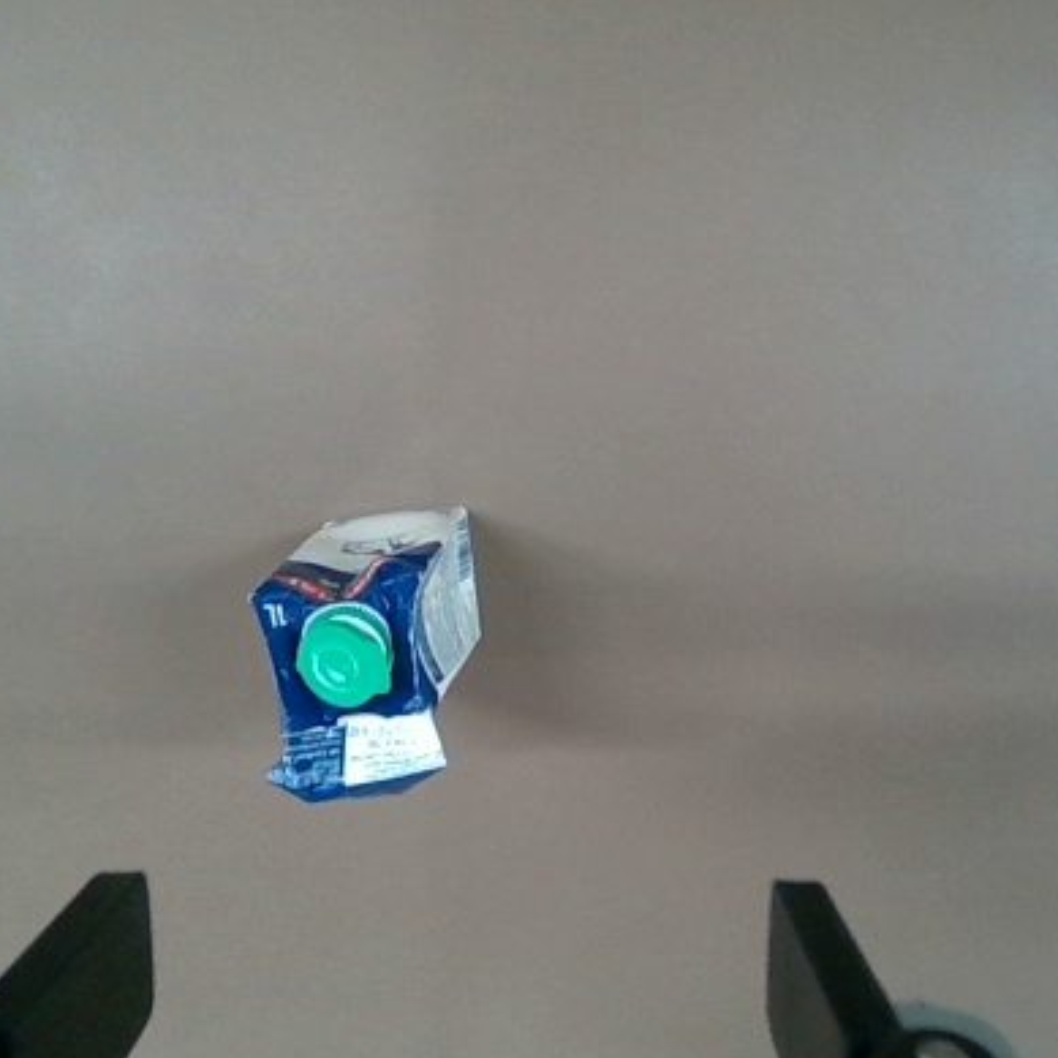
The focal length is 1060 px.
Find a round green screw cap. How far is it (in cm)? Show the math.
Pixel: (349, 643)
Opposite edges: (344, 605), (344, 708)
Size in pixels = 708 − 605 = 103 px
Physical size ≈ 3.6 cm
Depth = focal length × physical size / size in pixels = 1060 × 3.6 / 103 = 37.0 cm
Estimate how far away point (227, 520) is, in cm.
54.4
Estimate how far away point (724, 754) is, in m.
0.56
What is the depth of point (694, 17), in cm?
50.9
